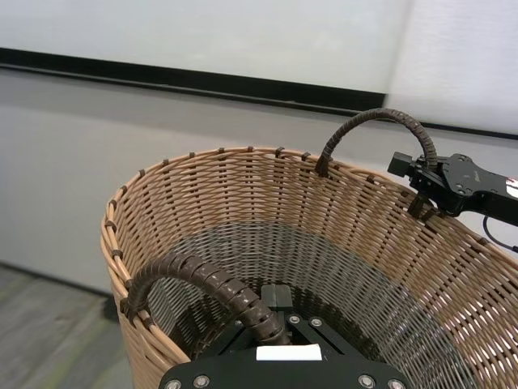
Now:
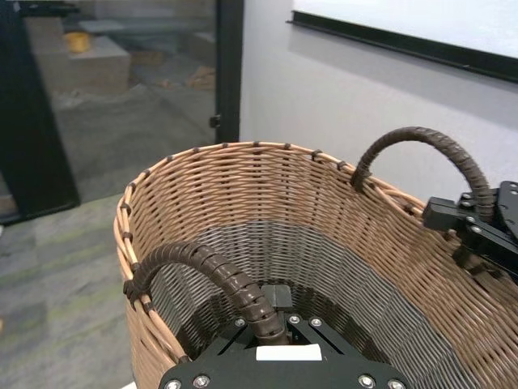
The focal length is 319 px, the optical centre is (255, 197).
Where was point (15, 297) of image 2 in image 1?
out of view
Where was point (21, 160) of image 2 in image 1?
out of view
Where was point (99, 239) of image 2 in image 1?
[37, 291]
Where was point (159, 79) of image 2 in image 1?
hidden
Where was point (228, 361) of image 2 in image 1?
on the gripper
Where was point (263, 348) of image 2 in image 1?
on the gripper
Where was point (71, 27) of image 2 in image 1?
out of view
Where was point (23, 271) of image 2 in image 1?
out of view
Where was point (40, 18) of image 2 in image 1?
out of view
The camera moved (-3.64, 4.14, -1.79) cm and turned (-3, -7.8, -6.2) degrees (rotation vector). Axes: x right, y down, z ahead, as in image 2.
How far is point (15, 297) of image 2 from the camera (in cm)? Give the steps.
In image 1: out of view, so can't triangulate
Depth by eye ~ 131.1 cm
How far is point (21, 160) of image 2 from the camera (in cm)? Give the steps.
In image 1: out of view, so can't triangulate
Depth by eye ~ 150.7 cm
